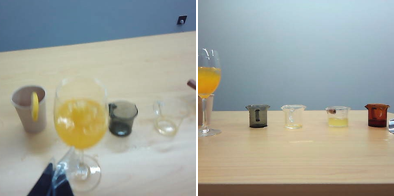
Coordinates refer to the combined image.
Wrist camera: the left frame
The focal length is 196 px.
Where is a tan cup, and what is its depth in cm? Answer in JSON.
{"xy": [29, 108], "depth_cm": 37.9}
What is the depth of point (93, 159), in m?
0.392
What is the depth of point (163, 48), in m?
0.753
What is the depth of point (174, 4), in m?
1.884
